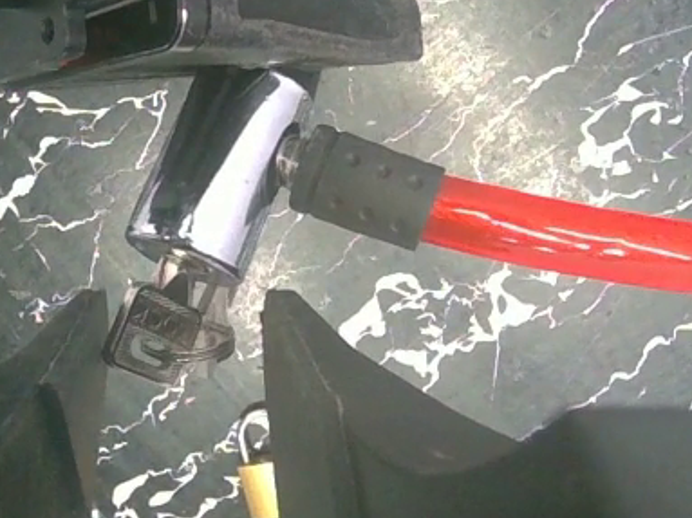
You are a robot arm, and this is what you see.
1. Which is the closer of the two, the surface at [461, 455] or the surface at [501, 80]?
The surface at [461, 455].
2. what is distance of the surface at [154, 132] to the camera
~37.1 cm.
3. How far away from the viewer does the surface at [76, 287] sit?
~39.1 cm.
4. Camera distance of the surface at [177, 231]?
~13.7 cm.
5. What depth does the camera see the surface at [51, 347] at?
~10.5 cm.
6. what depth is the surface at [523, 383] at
~40.9 cm.
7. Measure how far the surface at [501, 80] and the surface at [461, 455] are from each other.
~31.8 cm.
